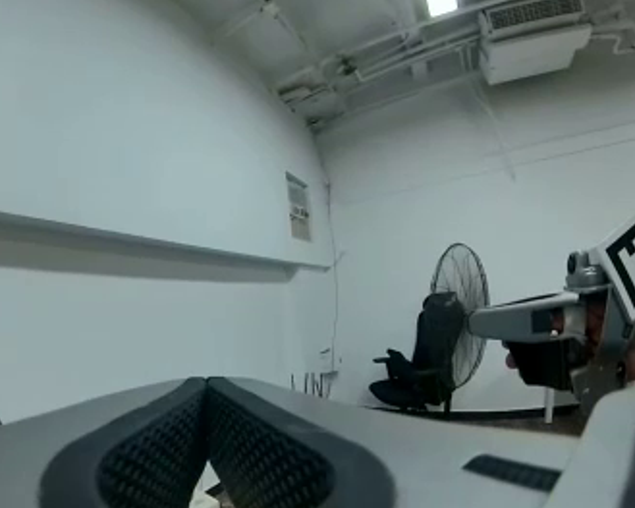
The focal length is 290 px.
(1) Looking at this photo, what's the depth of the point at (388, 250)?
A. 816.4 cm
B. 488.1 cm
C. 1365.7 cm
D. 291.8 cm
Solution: D
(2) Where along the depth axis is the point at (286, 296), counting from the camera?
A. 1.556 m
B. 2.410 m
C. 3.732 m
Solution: B
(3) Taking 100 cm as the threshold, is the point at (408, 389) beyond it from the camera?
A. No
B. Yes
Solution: B
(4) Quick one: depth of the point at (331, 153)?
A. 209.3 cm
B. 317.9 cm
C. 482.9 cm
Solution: B
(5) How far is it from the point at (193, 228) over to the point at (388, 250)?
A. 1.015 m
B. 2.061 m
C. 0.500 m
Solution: B
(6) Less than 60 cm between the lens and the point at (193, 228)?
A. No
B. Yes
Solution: A
